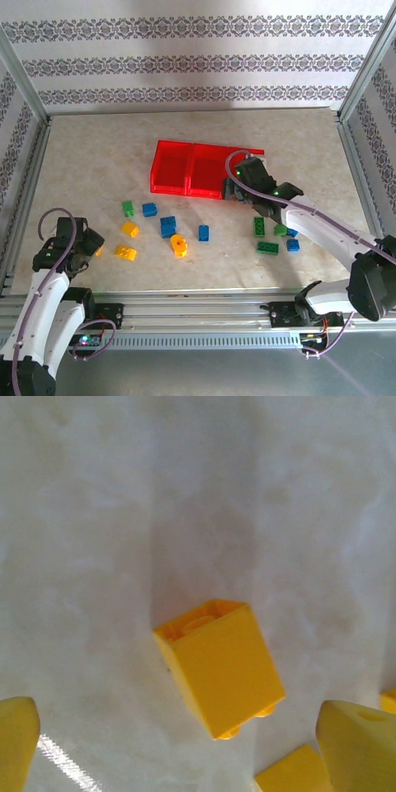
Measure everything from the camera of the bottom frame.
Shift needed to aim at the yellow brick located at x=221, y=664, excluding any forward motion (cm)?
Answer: 1.5 centimetres to the right, then 0.2 centimetres up
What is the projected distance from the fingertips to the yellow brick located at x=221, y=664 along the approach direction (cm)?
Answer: 2.0 centimetres
